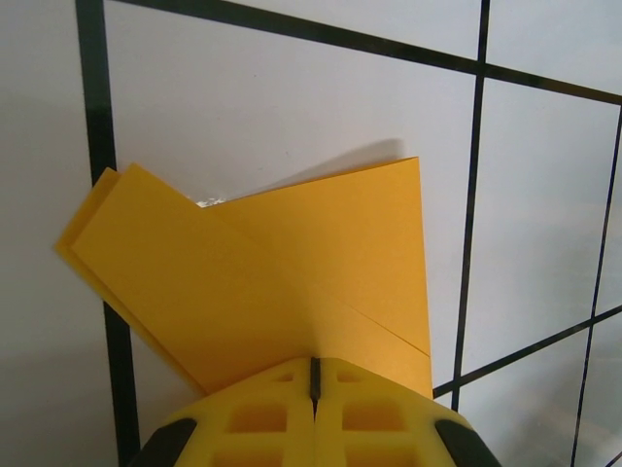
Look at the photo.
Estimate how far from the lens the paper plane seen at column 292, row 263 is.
Around 0.085 meters.

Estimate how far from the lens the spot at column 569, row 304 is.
Around 0.165 meters.

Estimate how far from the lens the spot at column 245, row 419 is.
Around 0.072 meters.

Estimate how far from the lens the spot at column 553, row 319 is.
Around 0.160 meters.

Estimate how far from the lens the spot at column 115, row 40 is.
Around 0.063 meters.

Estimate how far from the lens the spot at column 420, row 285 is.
Around 0.107 meters.

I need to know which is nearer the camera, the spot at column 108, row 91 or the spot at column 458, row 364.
The spot at column 108, row 91.

